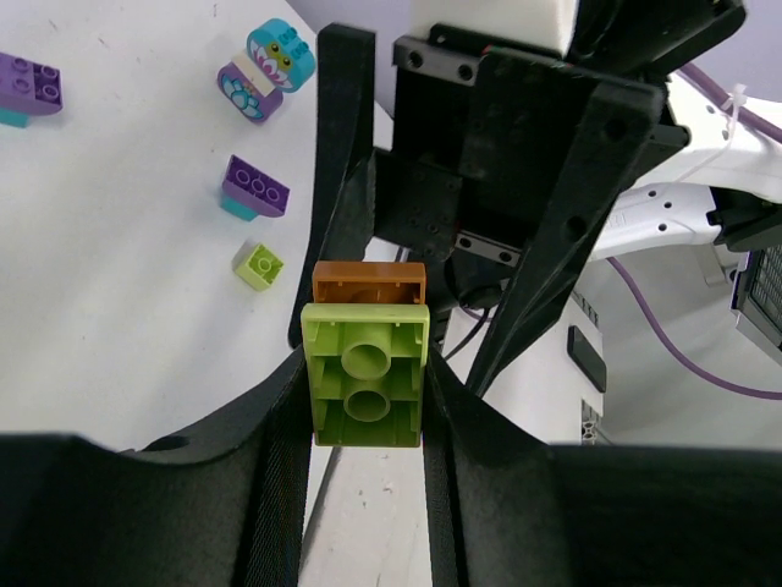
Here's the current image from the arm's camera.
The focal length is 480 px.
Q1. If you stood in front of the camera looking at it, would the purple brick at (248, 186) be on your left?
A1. no

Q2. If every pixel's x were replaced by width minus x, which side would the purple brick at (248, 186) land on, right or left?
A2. right

